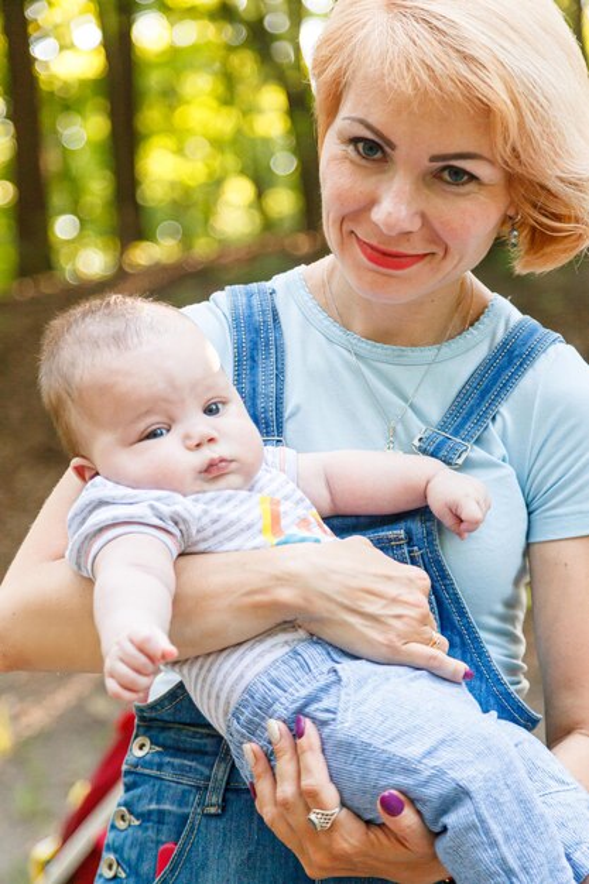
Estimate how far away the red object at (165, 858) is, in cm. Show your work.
Endpoints: (171, 842), (156, 878)
Actual size ~ 6.9 cm
Size in the image = sqrt((171 - 156)**2 + (878 - 842)**2) = 39 px
Focal length ~ 1280 px
Depth = focal length * actual size / size in the image = 1280 * 6.9 / 39 = 226.5 cm
